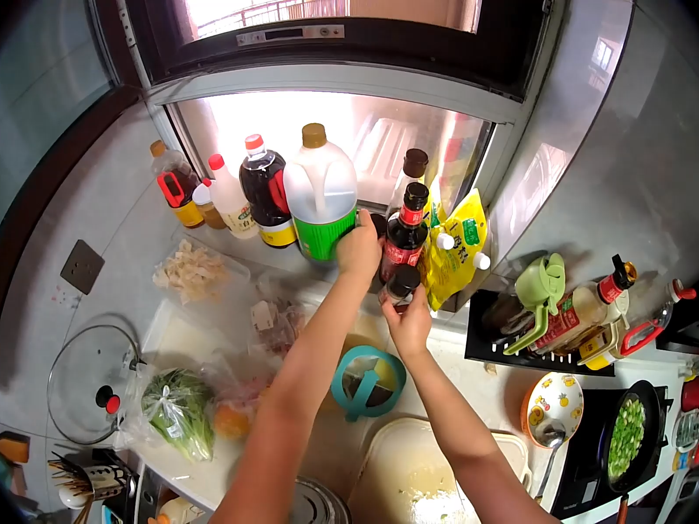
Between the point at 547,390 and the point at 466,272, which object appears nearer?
the point at 466,272

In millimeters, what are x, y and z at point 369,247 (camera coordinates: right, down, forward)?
(32, -23, 429)

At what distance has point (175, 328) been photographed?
0.667 metres

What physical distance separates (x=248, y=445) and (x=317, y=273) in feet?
1.266

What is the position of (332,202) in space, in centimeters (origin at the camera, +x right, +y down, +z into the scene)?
(-2.7, -9.5, 42.0)

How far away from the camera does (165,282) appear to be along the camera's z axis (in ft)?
1.646

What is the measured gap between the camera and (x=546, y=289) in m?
0.262

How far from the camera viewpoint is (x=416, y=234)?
40.6 cm

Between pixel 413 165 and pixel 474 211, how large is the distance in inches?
5.23

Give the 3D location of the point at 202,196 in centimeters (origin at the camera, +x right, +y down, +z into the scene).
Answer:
(-33.5, -15.1, 53.6)

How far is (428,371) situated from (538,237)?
25.7 centimetres

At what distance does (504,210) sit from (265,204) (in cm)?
41.9

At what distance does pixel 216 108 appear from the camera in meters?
1.907

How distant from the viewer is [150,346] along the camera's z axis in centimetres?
58.6

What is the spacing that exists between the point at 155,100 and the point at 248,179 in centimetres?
33.2

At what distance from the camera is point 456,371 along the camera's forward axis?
1.927 ft

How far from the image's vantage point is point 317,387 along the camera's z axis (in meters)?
0.317

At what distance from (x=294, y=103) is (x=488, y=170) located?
2.060 meters

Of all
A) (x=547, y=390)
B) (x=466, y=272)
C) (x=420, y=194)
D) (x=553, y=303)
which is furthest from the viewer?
(x=547, y=390)

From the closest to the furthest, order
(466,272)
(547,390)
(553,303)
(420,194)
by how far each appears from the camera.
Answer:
1. (553,303)
2. (420,194)
3. (466,272)
4. (547,390)

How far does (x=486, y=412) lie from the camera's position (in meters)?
0.524

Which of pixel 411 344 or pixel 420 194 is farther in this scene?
pixel 411 344
